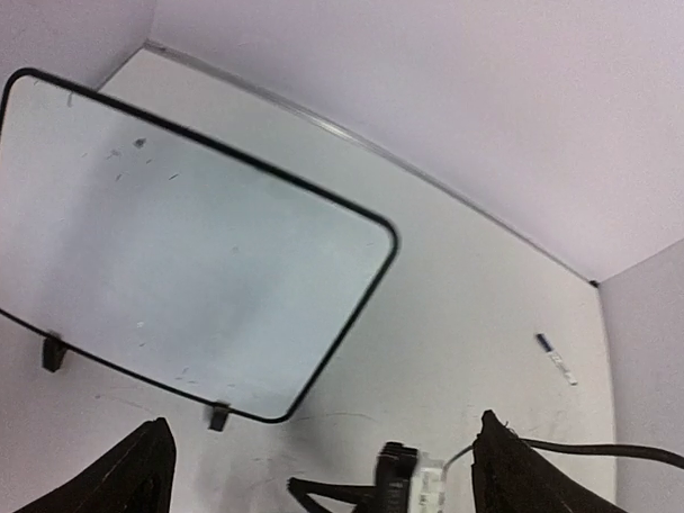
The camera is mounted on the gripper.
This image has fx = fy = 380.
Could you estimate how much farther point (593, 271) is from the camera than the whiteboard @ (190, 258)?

~518 mm.

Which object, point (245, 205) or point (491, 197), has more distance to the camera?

Point (491, 197).

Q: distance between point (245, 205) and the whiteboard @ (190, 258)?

~54 mm.

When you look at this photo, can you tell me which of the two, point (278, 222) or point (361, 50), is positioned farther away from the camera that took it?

Point (361, 50).

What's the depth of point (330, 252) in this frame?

~239 mm.

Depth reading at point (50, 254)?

~223 mm.

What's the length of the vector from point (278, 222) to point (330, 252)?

~38 mm.

